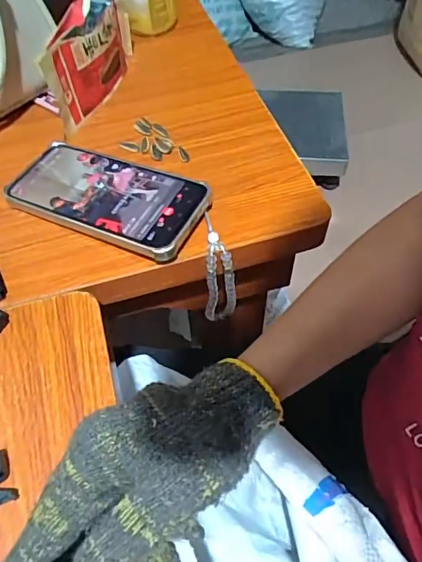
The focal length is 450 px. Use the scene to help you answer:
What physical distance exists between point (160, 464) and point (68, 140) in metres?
0.337

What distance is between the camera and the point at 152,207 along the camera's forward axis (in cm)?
36.2

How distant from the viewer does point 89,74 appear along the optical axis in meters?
0.442

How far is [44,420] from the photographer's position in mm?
285

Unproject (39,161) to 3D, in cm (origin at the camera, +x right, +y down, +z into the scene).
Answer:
(-15.6, -10.9, 40.9)

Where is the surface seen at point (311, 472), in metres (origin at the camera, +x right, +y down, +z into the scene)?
(0.068, 0.129, 0.304)

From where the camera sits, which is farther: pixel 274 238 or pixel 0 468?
pixel 274 238

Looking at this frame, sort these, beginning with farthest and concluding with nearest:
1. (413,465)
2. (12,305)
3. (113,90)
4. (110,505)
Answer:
1. (113,90)
2. (12,305)
3. (413,465)
4. (110,505)

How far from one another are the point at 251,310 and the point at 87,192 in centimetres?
23.7

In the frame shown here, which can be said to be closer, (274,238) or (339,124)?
(274,238)

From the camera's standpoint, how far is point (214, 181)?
40.5cm

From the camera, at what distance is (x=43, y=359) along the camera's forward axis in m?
0.308

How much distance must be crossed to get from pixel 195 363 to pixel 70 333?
253mm

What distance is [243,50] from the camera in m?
1.600

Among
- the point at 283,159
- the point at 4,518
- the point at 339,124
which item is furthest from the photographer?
the point at 339,124

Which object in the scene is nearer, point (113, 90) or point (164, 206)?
point (164, 206)

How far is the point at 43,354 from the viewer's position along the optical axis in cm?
31.0

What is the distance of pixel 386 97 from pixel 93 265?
1.302 meters

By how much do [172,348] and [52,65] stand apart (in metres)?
0.325

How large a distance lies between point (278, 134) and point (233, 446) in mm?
314

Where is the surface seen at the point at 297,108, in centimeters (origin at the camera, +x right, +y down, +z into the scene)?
(22.7, -45.2, 118.7)

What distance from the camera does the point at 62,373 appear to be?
0.303m

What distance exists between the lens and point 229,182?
0.405 meters
